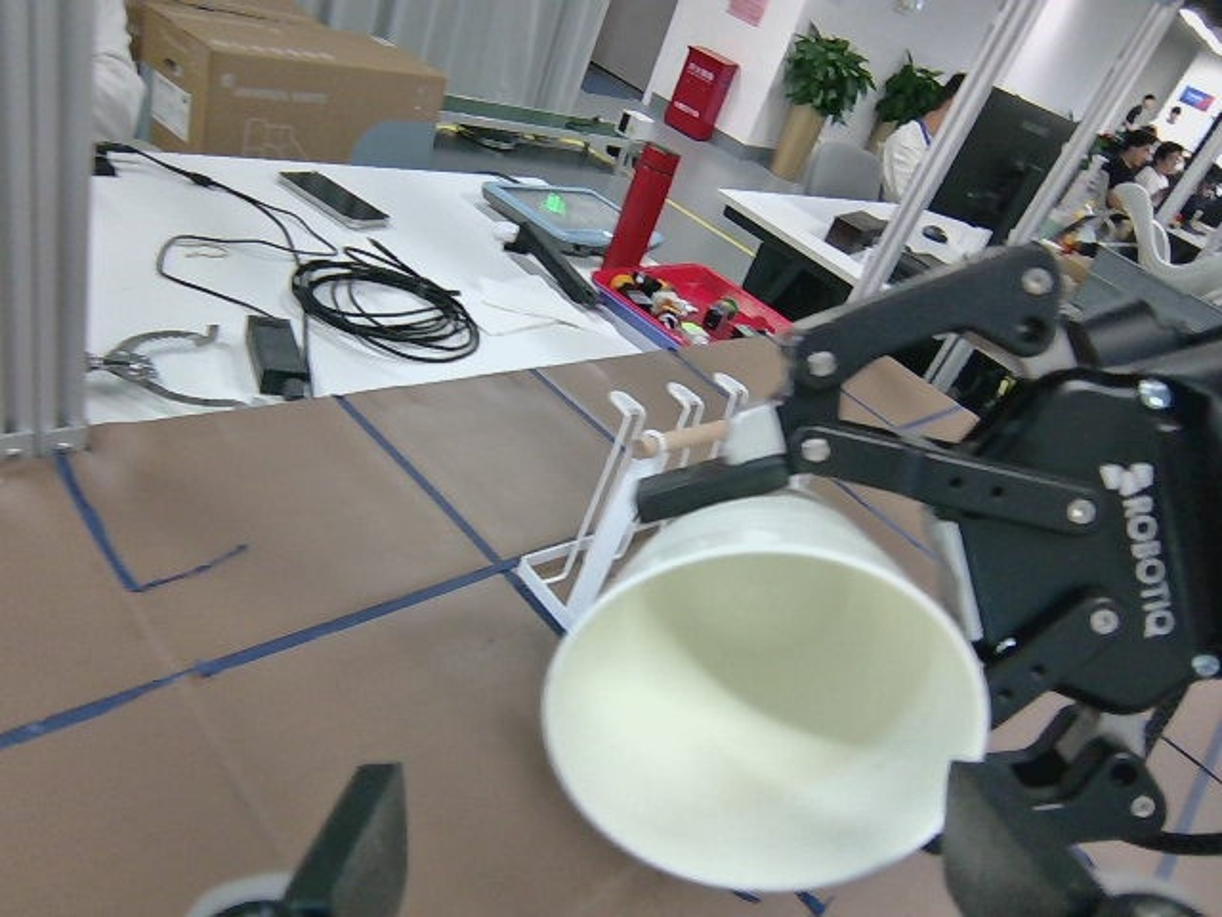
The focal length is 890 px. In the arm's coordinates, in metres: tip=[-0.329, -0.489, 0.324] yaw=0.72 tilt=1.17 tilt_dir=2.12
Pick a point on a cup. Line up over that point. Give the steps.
Cup: pixel (760, 705)
Where the gripper would land: below the image
Offset right in the image ≈ 0.039 m
Offset up in the image ≈ 0.059 m
Image right, in the arm's axes = (cos(yaw), sin(yaw)) = (cos(0.72), sin(0.72)) = (0.752, 0.659)
Image up, in the arm's axes = (-sin(yaw), cos(yaw)) = (-0.659, 0.752)
Move = offset right · image right + offset up · image up = 0.039 · (0.752, 0.659) + 0.059 · (-0.659, 0.752) = (-0.010, 0.070) m
Target = tip + move = (-0.329, -0.489) + (-0.010, 0.070) = (-0.339, -0.419) m
Length of the move = √((-0.010)² + 0.070²) = 0.071 m
Lined up to begin with (within 0.02 m)? 0.071 ≥ 0.02, so no
